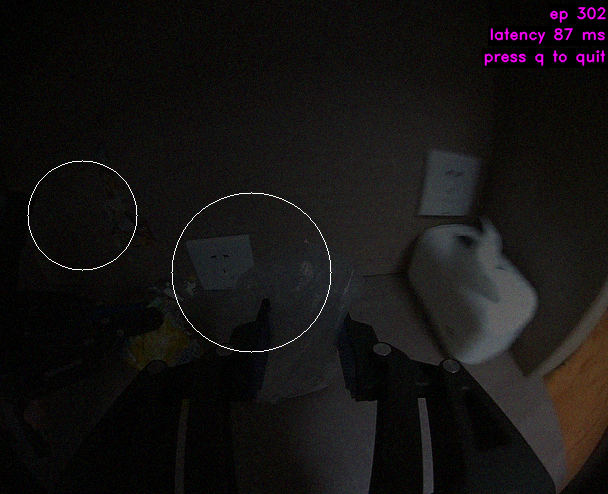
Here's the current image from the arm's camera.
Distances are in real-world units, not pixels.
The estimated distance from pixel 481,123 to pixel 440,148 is 84mm.
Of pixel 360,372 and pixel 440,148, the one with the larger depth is pixel 440,148.
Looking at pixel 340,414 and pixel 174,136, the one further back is pixel 174,136.
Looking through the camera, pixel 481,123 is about 209mm away.
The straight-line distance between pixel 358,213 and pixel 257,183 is 131mm.
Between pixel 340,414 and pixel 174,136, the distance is 347mm.
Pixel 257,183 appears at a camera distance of 262mm.
